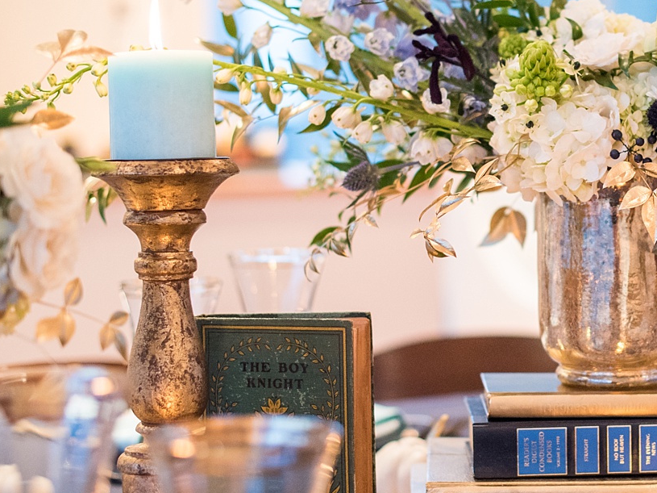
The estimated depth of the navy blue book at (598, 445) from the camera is 1.52 metres.
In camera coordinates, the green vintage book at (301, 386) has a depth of 1.50 metres.
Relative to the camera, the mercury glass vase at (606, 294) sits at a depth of 1.54 metres.
